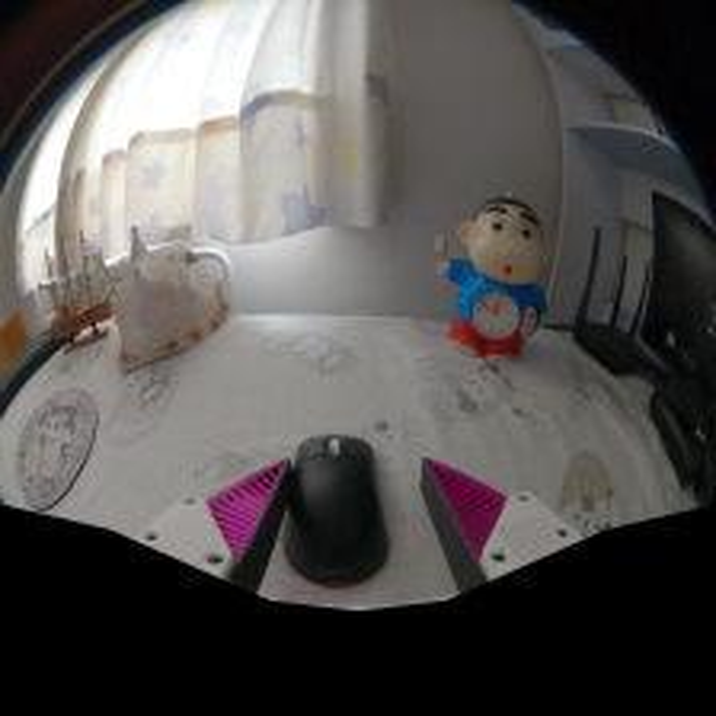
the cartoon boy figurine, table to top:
203 millimetres
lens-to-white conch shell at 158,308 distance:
295 millimetres
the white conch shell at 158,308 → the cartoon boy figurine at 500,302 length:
445 millimetres
